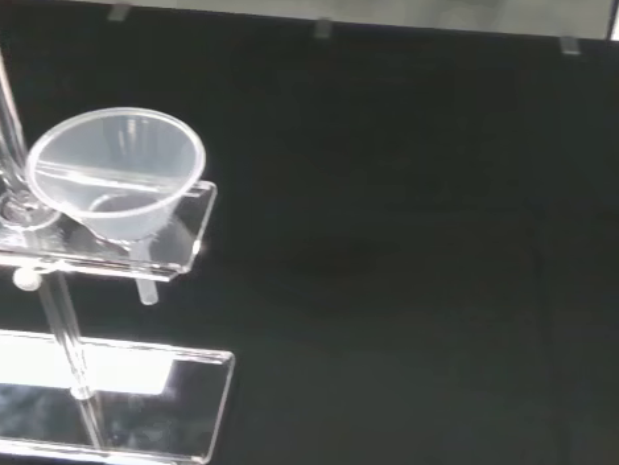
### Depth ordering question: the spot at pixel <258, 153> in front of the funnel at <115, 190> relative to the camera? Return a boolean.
False

